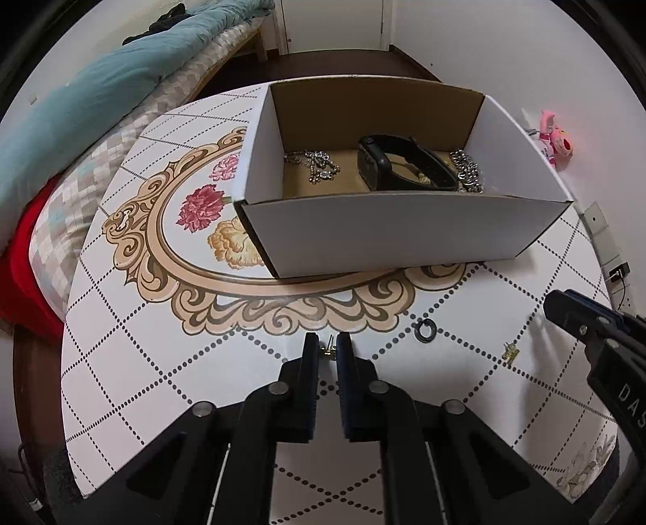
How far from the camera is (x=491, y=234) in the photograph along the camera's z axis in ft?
0.378

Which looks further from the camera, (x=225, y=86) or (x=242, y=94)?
(x=225, y=86)

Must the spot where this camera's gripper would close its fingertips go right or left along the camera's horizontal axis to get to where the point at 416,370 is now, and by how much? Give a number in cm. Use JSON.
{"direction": "right", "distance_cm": 5.1}

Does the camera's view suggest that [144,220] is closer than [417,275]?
No

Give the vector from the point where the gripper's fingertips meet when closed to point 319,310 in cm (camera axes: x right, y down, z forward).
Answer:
(-0.3, -1.4, 1.0)

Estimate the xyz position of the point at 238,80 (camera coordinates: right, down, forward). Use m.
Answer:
(-0.588, -1.304, 1.213)

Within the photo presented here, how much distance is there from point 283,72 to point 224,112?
4.888 feet

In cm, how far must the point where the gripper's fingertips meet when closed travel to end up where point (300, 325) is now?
1.7

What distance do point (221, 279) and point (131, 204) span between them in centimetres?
15.7

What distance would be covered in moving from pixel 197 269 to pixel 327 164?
12.7cm

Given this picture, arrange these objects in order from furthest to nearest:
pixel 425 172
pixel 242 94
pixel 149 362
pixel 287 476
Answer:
1. pixel 242 94
2. pixel 425 172
3. pixel 149 362
4. pixel 287 476

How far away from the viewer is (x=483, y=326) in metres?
0.131

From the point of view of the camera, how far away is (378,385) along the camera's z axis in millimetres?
72

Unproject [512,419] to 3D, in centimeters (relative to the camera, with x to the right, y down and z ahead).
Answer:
(12.0, 9.3, 10.4)

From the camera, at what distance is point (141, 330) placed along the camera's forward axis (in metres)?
0.138

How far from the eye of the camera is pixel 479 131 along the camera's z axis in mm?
156

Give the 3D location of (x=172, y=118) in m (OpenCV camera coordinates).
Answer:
(-0.226, -0.232, 0.260)

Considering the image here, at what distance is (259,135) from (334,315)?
10.7 cm

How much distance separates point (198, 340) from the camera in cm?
13.5

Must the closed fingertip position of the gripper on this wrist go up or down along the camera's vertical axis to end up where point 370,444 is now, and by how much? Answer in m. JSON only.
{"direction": "down", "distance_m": 0.056}

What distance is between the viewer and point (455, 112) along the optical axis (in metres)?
0.152

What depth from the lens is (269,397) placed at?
0.067 metres

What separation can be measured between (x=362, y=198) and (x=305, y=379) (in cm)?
6.7

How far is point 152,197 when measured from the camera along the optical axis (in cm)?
19.0

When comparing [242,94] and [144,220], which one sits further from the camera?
[242,94]

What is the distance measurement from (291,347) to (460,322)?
102mm

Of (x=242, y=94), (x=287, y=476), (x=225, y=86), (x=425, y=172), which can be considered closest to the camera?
(x=287, y=476)
